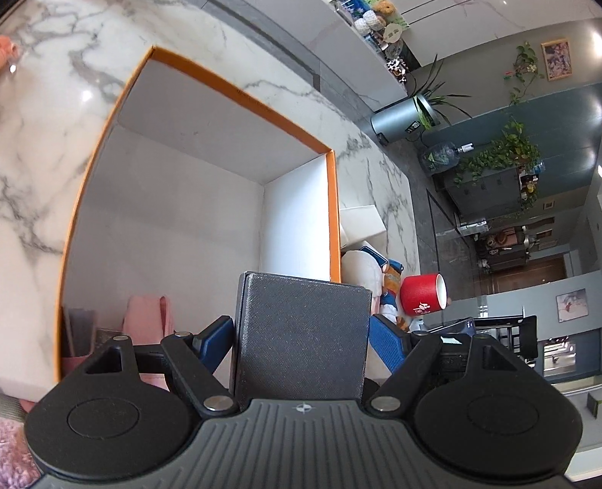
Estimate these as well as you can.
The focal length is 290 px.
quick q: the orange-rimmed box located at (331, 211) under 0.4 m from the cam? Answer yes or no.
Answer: yes
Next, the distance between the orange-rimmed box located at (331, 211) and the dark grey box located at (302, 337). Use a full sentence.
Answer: The dark grey box located at (302, 337) lies at a distance from the orange-rimmed box located at (331, 211) of about 0.173 m.
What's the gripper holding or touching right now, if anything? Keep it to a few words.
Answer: a dark grey box
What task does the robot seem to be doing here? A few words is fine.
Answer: moving an item into or out of a box
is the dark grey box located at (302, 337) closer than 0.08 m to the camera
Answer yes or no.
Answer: no
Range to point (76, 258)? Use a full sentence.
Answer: Point (76, 258) sits 0.183 m from the camera.
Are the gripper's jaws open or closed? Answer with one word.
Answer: open
